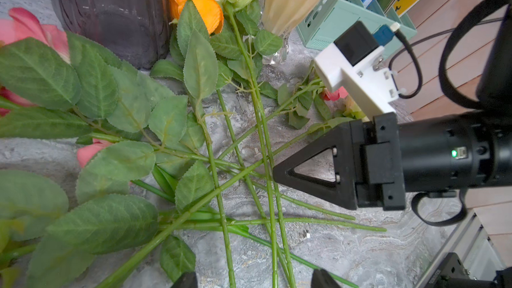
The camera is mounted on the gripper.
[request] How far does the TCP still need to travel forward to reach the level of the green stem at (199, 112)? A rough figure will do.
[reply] 0.14m along the approach axis.
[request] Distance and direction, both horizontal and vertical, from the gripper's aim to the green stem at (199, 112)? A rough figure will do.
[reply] Shift 0.06m to the left and 0.05m up.
